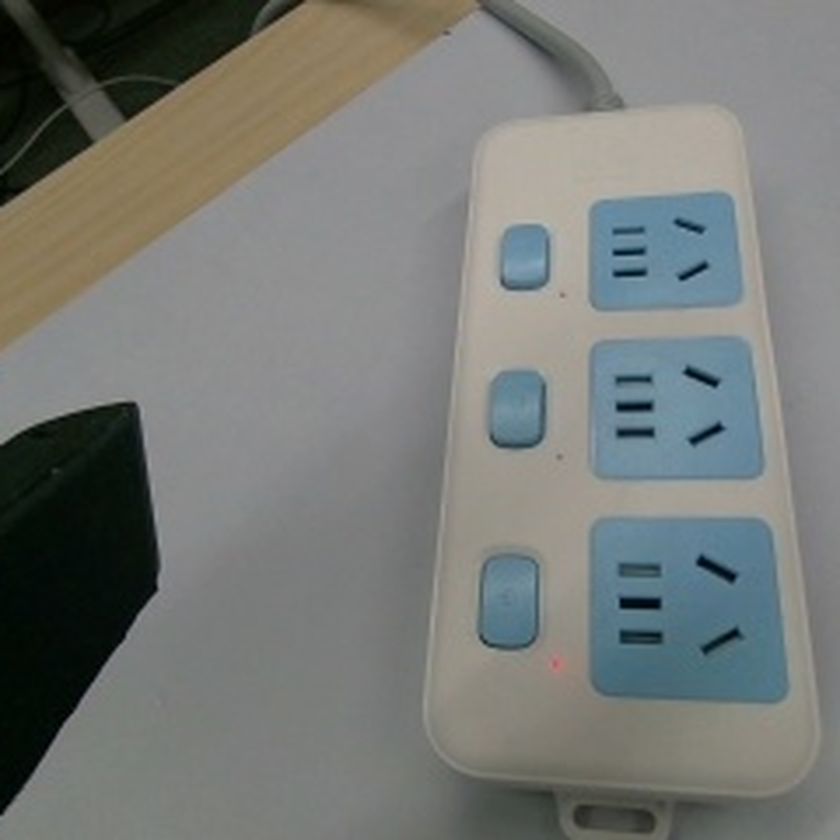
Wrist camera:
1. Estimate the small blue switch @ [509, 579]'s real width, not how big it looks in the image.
My estimate is 1.1 centimetres.
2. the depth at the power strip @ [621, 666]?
Depth: 14.0 centimetres.
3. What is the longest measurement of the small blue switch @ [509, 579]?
Around 1.8 centimetres, longest side.
